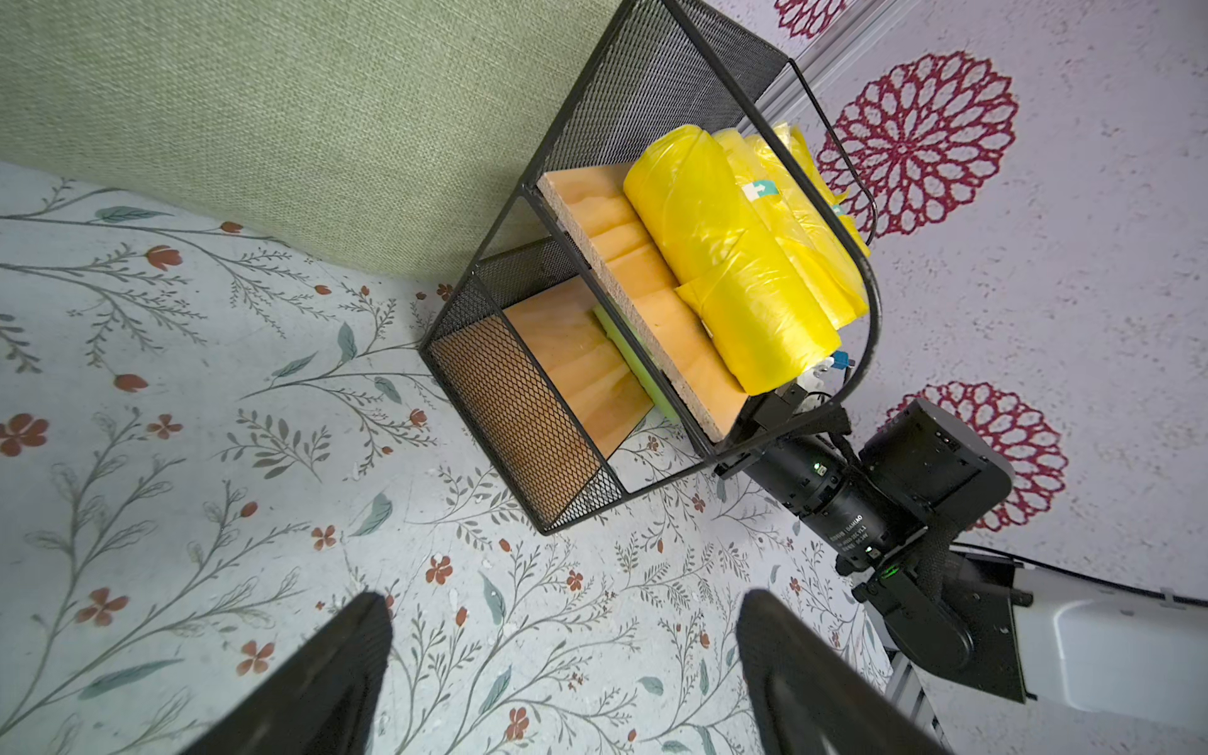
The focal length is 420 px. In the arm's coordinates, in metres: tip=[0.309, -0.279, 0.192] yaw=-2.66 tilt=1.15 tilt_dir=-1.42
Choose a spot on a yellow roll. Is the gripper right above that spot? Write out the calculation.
Yellow roll: at (744, 289)
Where the gripper would land: (363, 644)
Error right in the picture: about 0.095 m
Error up in the picture: about 0.136 m
Picture right, in the arm's axes = (cos(yaw), sin(yaw)) = (cos(-2.66), sin(-2.66)) = (-0.886, -0.463)
Picture up, in the arm's axes = (-sin(yaw), cos(yaw)) = (0.463, -0.886)
Move = error right * picture right + error up * picture up = 0.095 * (-0.886, -0.463) + 0.136 * (0.463, -0.886) = (-0.021, -0.164) m
Target = tip + move = (0.309, -0.279) + (-0.021, -0.164) = (0.288, -0.443) m
Distance to move = sqrt((-0.021)^2 + (-0.164)^2) = 0.165 m
Lined up (within 0.02 m)? 0.165 >= 0.02, so no
